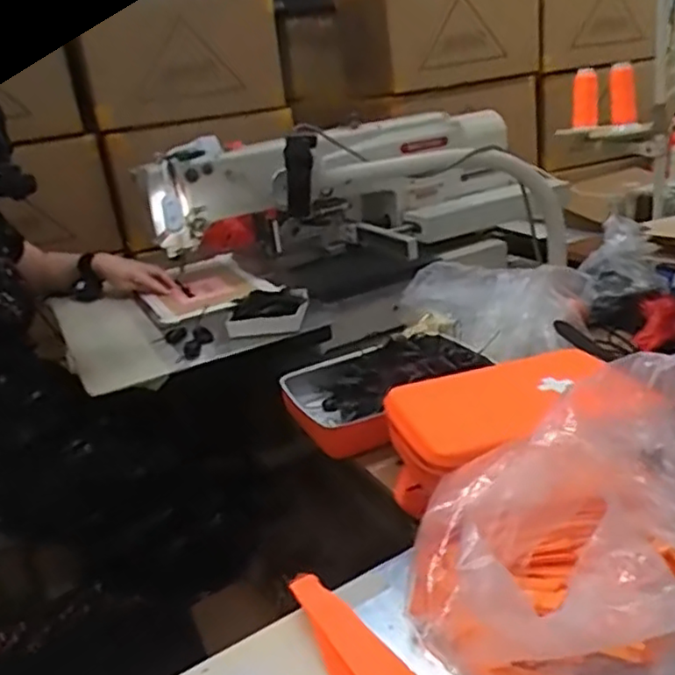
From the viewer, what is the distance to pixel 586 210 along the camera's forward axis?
5.824 feet

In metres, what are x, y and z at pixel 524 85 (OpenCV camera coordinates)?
(0.638, -0.859, 2.268)

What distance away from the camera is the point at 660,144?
1152 mm

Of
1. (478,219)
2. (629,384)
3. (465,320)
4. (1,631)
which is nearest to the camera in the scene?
(629,384)

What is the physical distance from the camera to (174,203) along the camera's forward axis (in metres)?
1.096

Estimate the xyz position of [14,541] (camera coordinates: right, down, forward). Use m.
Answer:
(-0.577, 0.364, 1.187)

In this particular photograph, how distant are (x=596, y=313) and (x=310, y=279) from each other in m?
0.577

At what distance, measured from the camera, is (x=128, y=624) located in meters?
1.191

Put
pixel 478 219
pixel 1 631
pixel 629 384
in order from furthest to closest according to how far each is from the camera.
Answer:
pixel 478 219
pixel 1 631
pixel 629 384

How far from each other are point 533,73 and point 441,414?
185.4 centimetres

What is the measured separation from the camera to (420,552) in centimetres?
45.6

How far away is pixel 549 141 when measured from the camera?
2487 mm

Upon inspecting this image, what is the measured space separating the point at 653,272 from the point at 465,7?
1391 millimetres

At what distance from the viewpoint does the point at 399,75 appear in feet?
6.733

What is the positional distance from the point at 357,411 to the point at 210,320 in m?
0.387

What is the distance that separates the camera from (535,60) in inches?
88.50

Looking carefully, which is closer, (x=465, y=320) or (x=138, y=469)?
(x=465, y=320)

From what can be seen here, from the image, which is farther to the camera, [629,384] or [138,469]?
[138,469]

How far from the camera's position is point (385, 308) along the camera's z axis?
1196 mm

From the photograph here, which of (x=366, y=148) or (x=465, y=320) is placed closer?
(x=465, y=320)

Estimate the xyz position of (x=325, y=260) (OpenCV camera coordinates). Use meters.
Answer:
(-0.025, -0.165, 1.430)

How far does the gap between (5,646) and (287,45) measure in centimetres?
218.2

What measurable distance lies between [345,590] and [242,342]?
0.627 m
